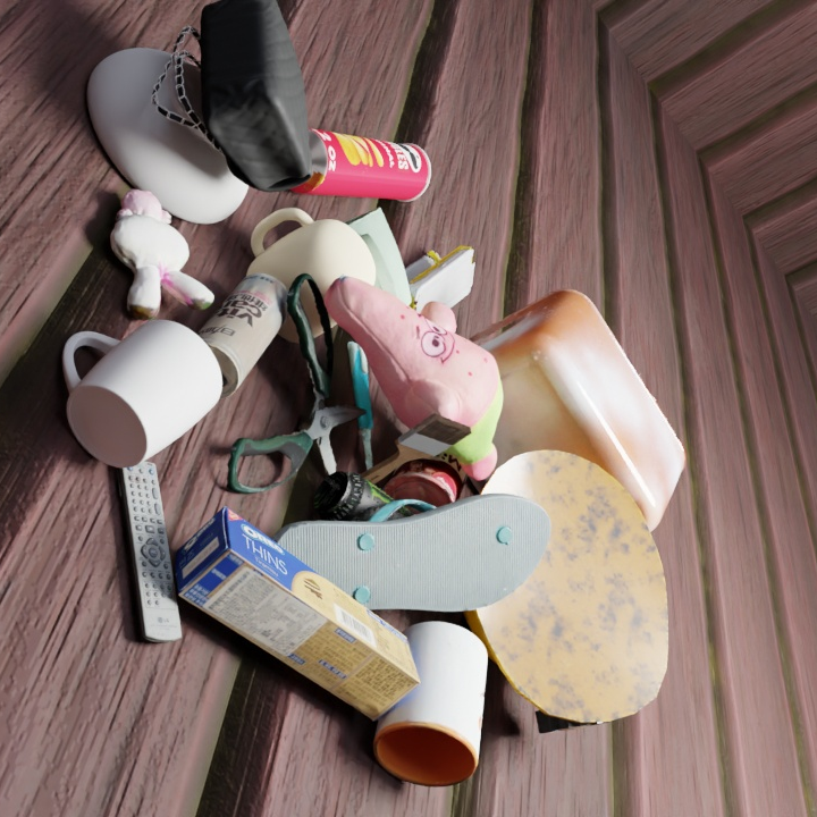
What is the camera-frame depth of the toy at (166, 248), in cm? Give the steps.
Edge pixels: (125, 194), (156, 316)
True size parallel to the image plane ≈ 10.4 cm
Apparent size = √((156 − 125)² + (316 − 194)²) = 126 px
Focal length ≈ 1040 px
Distance = focal length × true size / apparent size = 1040 × 10.4 / 126 = 85.8 cm
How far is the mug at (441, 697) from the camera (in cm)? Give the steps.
Edge pixels: (453, 623), (416, 785)
True size parallel to the image plane ≈ 13.5 cm
Apparent size = √((453 − 416)² + (785 − 623)²) = 166 px
Distance = focal length × true size / apparent size = 1040 × 13.5 / 166 = 84.6 cm
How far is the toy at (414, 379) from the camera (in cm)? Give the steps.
Edge pixels: (332, 282), (497, 462)
True size parallel to the image plane ≈ 22.3 cm
Apparent size = √((497 − 332)² + (462 − 282)²) = 244 px
Distance = focal length × true size / apparent size = 1040 × 22.3 / 244 = 95.0 cm
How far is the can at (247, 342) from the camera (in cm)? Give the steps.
Edge pixels: (287, 288), (223, 378)
True size parallel to the image plane ≈ 9.4 cm
Apparent size = √((287 − 223)² + (378 − 288)²) = 110 px
Distance = focal length × true size / apparent size = 1040 × 9.4 / 110 = 88.9 cm
